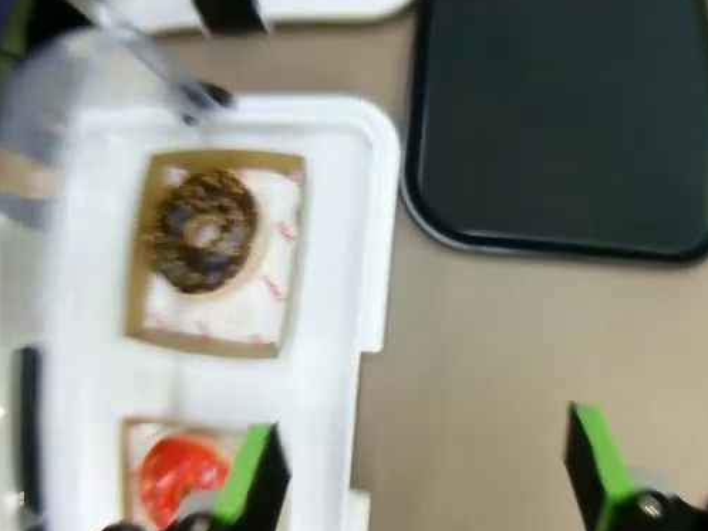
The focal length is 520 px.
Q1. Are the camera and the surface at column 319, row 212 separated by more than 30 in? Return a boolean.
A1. False

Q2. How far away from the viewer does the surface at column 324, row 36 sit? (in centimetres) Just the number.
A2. 40.4

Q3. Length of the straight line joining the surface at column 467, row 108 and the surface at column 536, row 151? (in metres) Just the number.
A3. 0.062

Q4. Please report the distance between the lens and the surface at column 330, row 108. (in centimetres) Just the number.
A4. 37.0

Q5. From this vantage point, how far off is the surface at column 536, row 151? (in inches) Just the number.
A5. 14.2

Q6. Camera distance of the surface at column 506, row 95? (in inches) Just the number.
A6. 14.6

